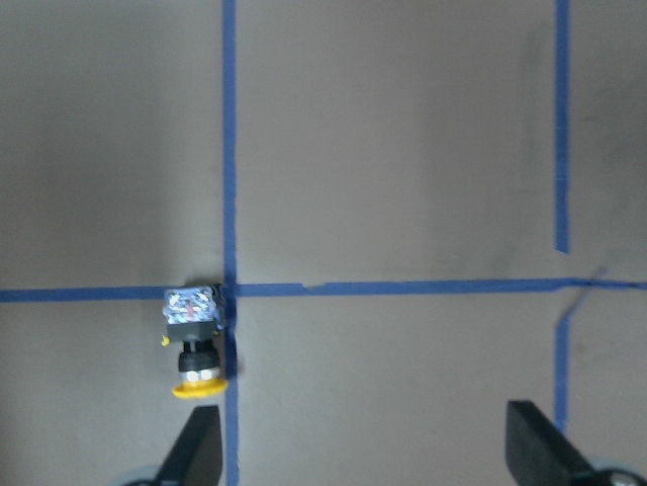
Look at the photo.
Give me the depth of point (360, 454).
Roughly 0.350 m
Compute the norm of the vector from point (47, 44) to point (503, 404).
Roughly 0.436 m
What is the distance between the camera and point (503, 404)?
Roughly 0.344 m
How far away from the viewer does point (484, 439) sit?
Roughly 0.346 m
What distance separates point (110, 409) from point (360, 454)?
Roughly 0.193 m
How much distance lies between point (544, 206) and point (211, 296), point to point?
Roughly 0.246 m
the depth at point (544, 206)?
Roughly 0.339 m
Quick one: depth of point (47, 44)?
Roughly 0.354 m
